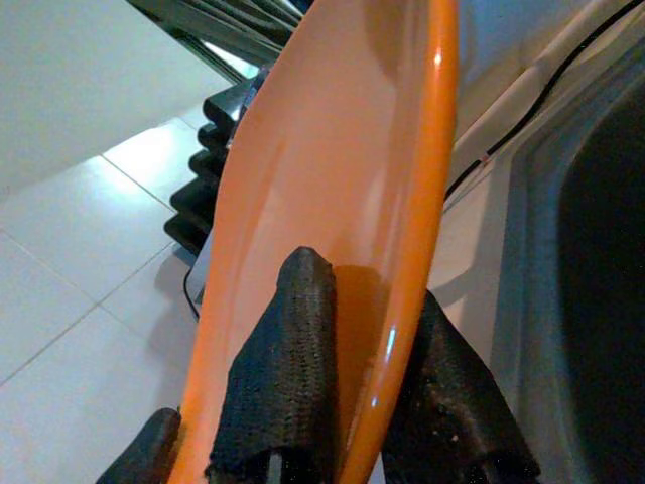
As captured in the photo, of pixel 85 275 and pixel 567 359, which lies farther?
pixel 85 275

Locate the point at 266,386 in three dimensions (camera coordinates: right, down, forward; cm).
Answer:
(-0.8, 2.2, 5.9)

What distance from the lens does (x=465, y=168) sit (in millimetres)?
408

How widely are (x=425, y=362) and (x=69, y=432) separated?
0.784 m

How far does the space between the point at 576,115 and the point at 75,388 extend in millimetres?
818

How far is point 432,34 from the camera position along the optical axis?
2.56 inches

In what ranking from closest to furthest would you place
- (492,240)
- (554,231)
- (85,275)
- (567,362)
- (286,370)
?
(286,370)
(567,362)
(554,231)
(492,240)
(85,275)

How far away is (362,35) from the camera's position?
0.435 ft

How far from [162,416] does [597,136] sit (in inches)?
11.15

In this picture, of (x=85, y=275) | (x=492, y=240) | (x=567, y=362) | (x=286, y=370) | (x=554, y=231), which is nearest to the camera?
(x=286, y=370)

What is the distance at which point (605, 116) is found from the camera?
0.249m

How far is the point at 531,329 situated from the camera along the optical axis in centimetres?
18.1

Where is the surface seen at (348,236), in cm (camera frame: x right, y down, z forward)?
(0.8, 0.0, 11.4)

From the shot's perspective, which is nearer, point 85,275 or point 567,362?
point 567,362

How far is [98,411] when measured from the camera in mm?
683

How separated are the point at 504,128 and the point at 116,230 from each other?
0.813 metres

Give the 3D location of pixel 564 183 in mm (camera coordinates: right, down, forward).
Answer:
(153, -33, 249)

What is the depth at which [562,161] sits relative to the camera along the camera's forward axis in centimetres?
26.2

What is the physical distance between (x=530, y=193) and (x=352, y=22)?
186 mm

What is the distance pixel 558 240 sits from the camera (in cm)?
22.2

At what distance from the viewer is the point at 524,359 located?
0.564 ft

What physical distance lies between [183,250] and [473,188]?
727mm

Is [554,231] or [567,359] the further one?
[554,231]
